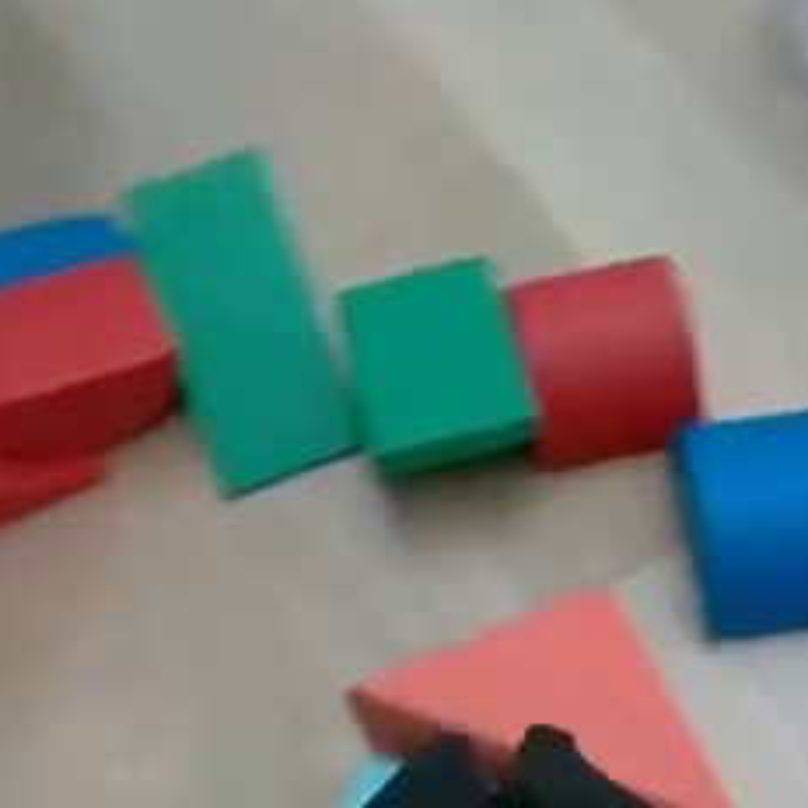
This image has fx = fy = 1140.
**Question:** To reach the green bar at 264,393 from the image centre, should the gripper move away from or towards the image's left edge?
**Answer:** towards

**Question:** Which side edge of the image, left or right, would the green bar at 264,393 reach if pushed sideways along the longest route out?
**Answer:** right

